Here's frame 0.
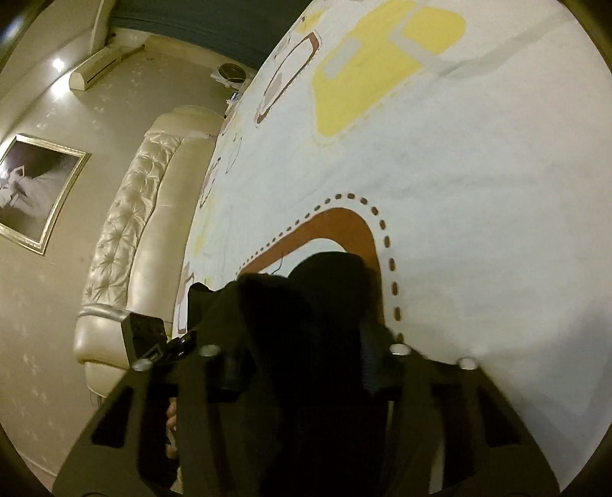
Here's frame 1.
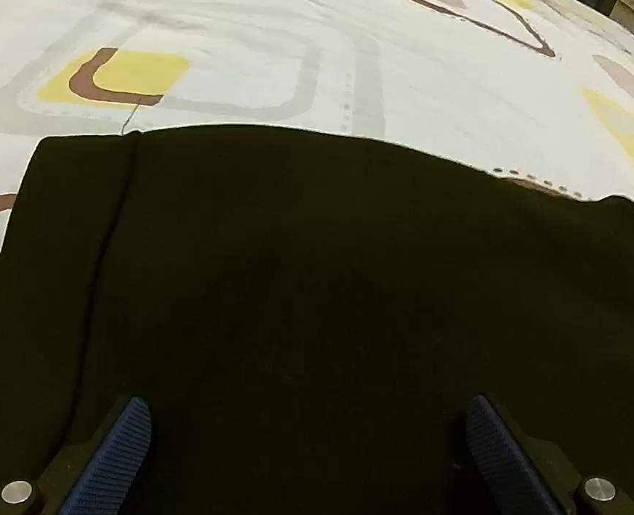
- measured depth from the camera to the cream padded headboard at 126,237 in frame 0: 100 cm.
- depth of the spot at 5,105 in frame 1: 20 cm.
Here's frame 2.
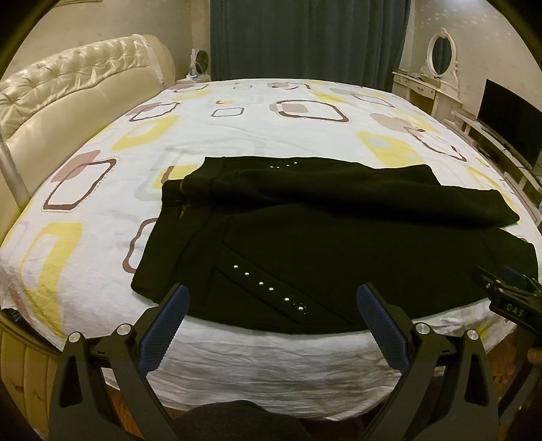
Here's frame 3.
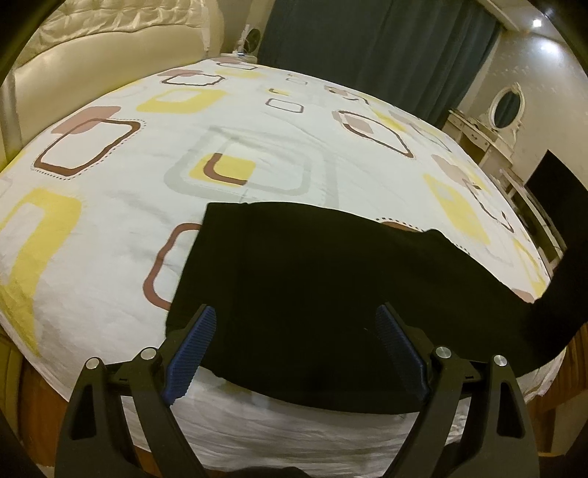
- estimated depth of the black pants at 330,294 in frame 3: 19 cm.
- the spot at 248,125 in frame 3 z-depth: 41 cm.
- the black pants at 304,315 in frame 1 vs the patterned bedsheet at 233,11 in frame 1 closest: The black pants.
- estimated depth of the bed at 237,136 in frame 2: 47 cm.
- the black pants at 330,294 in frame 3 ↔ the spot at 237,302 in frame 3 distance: 8 cm.
